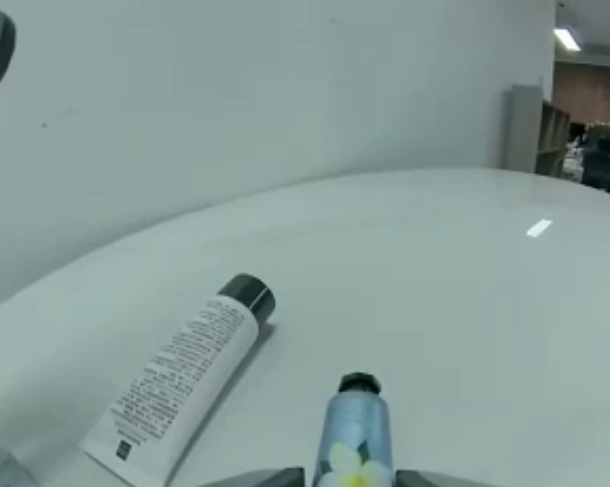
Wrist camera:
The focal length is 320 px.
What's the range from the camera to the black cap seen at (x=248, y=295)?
About 182 millimeters.
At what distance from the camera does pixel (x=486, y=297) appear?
It's 206 millimeters away.
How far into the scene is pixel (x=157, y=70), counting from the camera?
About 444 millimeters.
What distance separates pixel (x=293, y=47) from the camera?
I'd say 569 millimeters.
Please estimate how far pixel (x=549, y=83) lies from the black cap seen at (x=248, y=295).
It's about 2260 millimeters.
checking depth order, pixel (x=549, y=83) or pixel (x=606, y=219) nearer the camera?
Pixel (x=606, y=219) is nearer.
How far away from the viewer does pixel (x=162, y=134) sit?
I'd estimate 469 millimeters.
